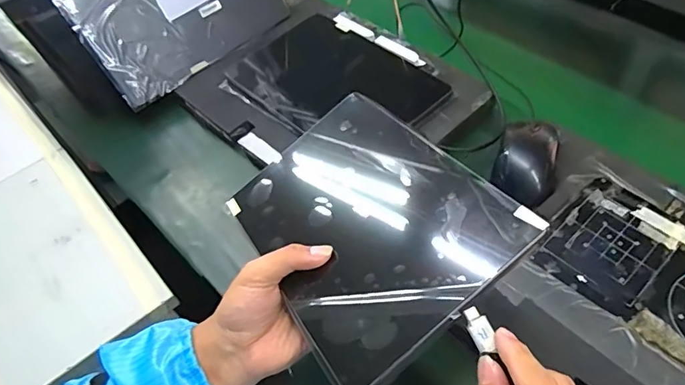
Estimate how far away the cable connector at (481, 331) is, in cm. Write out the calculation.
Edge pixels: (468, 308), (493, 354)
Real size ≈ 3.2 cm
Apparent size = √((493 - 468)² + (354 - 308)²) = 52 px
Focal length ≈ 470 px
Depth = focal length × real size / apparent size = 470 × 3.2 / 52 = 28.9 cm
